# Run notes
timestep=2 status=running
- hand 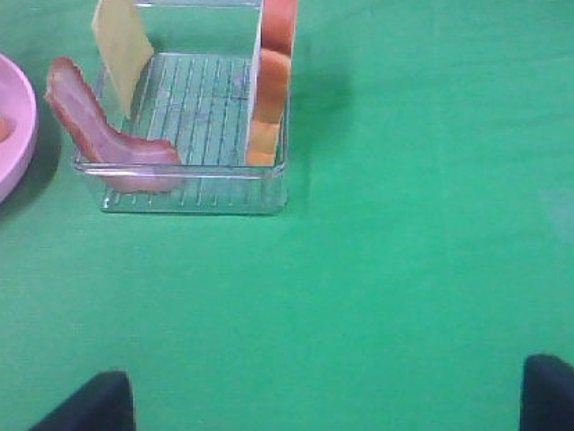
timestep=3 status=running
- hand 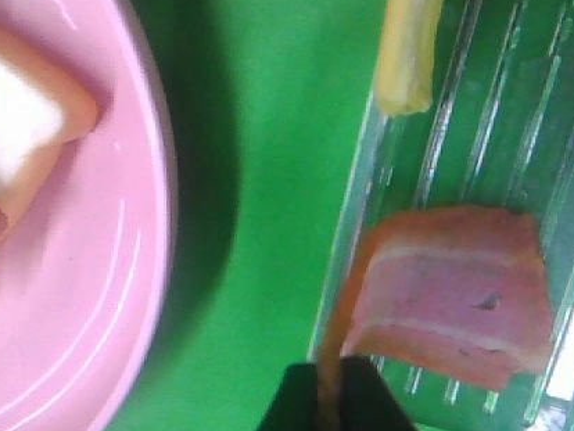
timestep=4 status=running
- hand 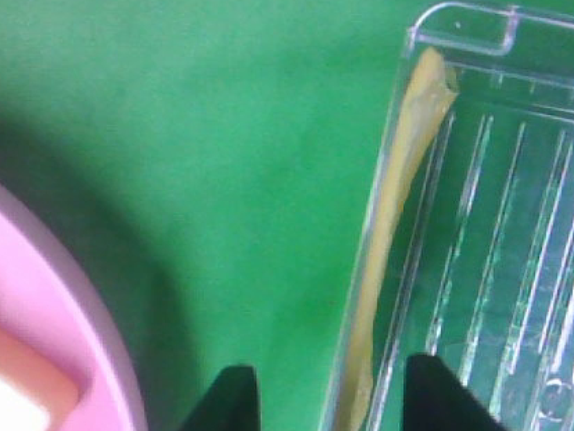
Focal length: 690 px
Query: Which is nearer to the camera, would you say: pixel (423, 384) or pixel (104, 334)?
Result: pixel (423, 384)
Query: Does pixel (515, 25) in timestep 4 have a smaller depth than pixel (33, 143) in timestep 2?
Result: yep
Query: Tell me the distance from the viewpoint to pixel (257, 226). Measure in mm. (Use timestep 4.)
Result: 207 millimetres
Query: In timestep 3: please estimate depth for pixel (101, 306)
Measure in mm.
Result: 197 millimetres
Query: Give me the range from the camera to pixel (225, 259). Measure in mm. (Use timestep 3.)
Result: 200 millimetres
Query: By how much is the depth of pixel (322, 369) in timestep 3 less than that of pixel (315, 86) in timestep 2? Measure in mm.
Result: 441 millimetres
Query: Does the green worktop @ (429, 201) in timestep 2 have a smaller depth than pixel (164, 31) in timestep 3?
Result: nope
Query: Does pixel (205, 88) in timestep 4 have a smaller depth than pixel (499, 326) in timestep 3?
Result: nope
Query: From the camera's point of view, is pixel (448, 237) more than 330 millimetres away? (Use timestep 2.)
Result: yep
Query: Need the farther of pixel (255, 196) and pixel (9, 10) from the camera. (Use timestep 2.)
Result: pixel (9, 10)
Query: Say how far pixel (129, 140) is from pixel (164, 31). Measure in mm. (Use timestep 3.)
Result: 31 millimetres
